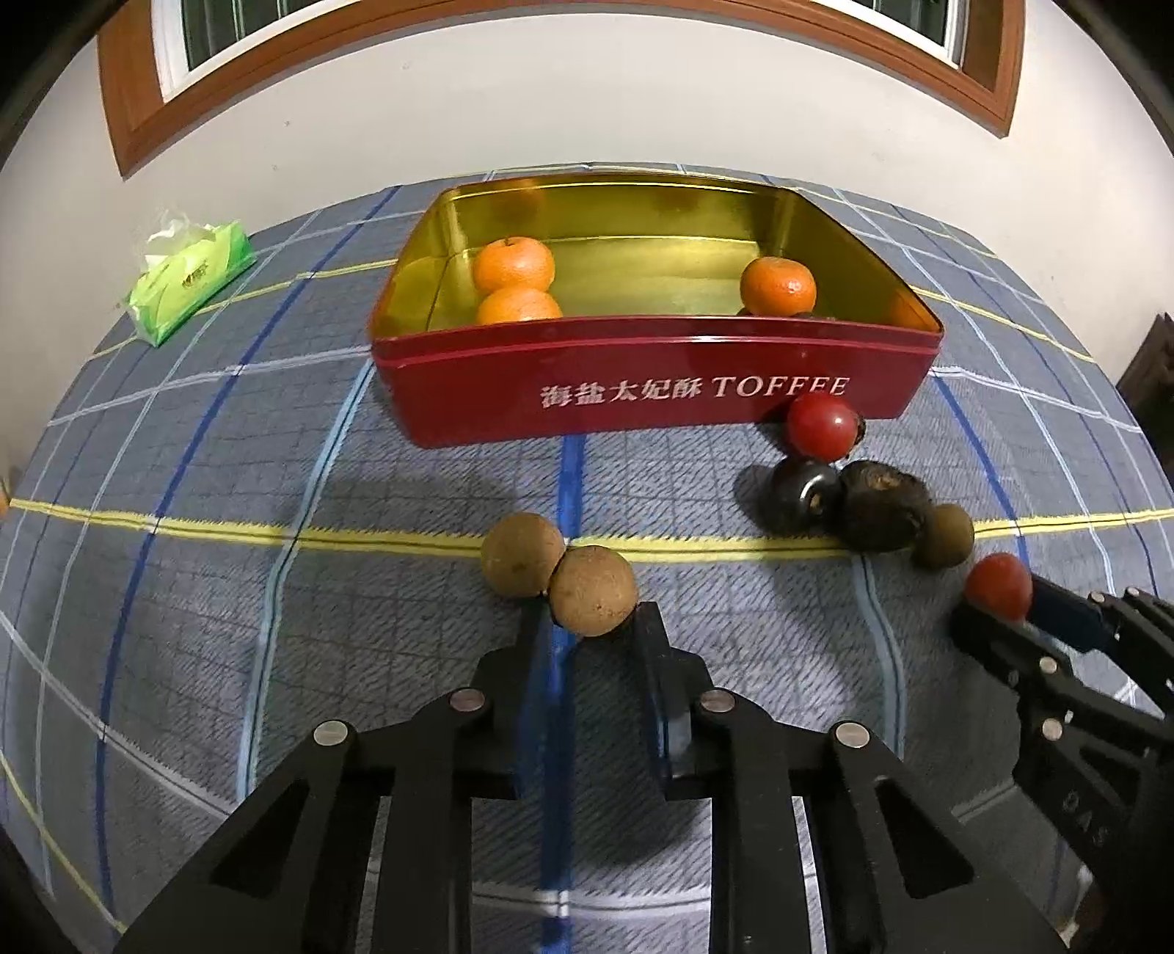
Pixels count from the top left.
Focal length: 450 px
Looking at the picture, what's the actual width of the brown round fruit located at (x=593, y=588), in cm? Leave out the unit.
2.3
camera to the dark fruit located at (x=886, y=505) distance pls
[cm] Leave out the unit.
12.5
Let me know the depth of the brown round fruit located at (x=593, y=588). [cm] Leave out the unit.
11.6
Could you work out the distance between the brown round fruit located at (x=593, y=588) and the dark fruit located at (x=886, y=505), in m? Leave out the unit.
0.099
